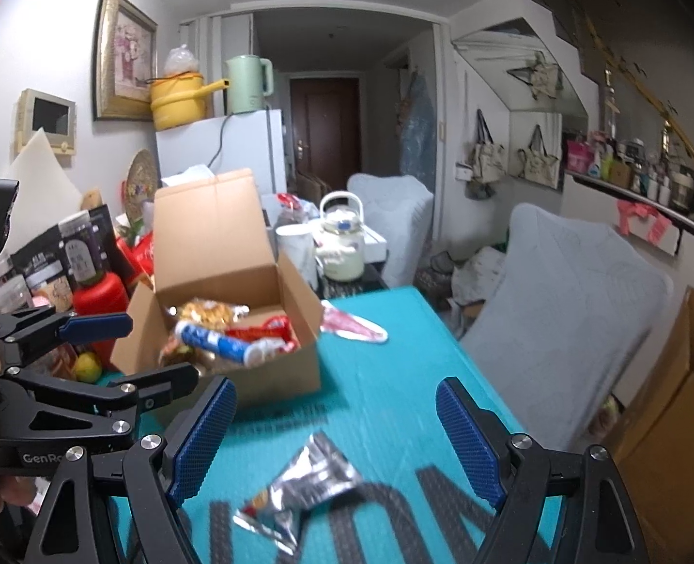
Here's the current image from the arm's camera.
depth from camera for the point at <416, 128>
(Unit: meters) 2.002
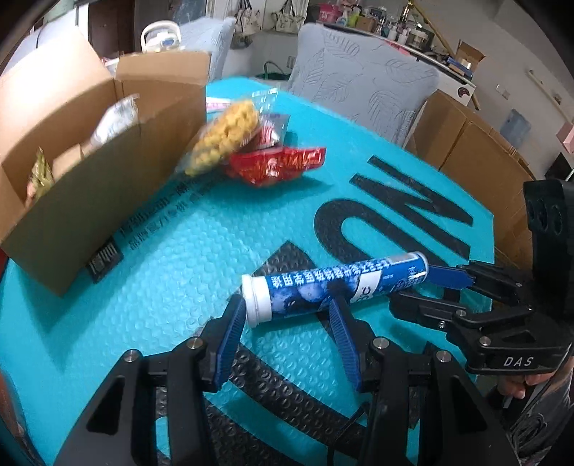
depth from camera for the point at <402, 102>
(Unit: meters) 0.469
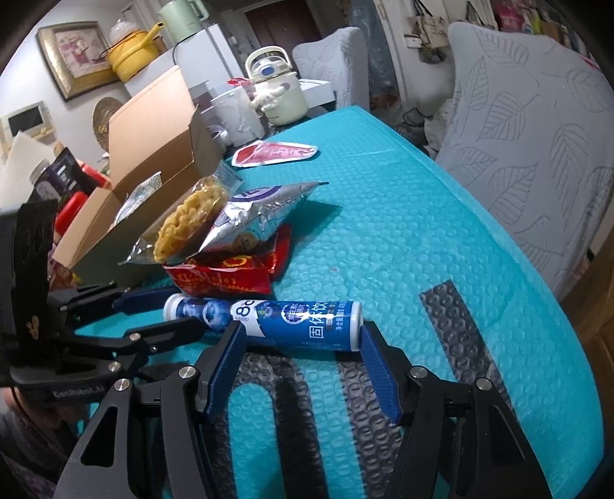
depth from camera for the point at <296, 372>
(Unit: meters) 0.132
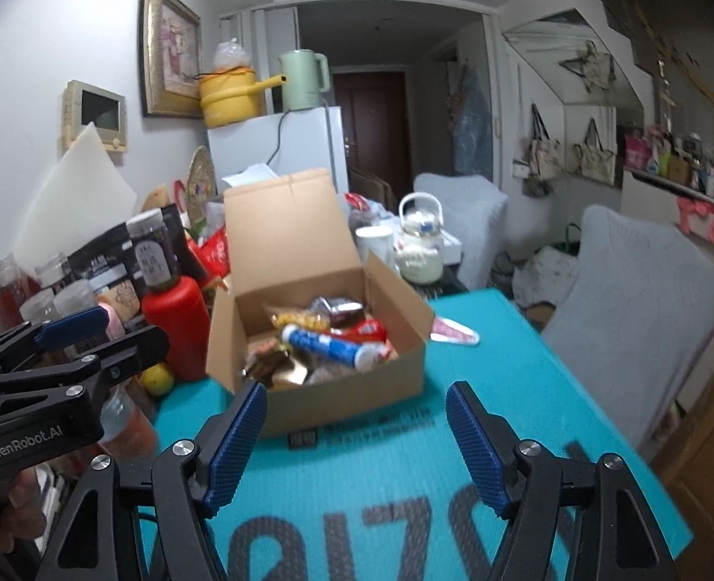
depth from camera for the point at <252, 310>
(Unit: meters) 0.520
